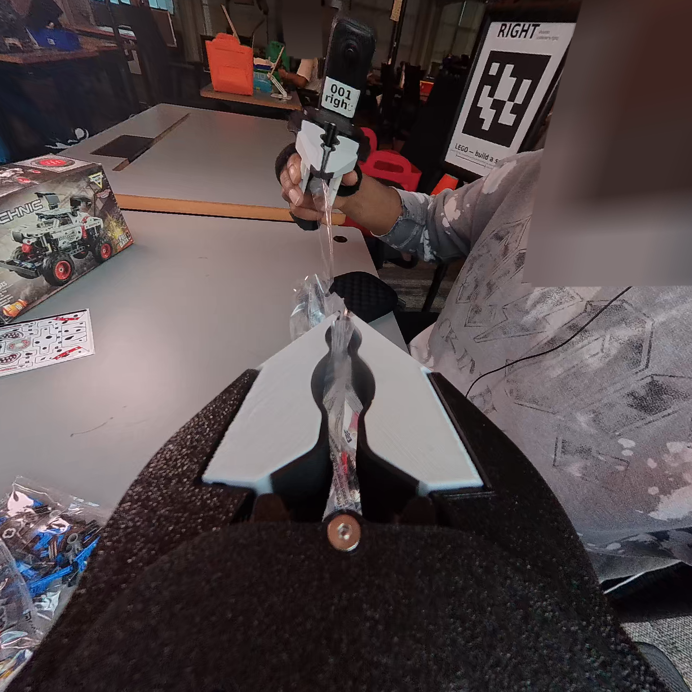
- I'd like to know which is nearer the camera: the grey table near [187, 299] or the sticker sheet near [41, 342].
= sticker sheet
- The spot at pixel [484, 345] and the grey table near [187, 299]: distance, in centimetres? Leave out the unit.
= 46.5
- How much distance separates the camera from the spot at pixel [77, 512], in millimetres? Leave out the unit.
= 267
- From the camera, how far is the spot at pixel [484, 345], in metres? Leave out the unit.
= 0.340
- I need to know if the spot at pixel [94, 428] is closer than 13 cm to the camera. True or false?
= False.
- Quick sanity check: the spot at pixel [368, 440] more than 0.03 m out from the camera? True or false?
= True.
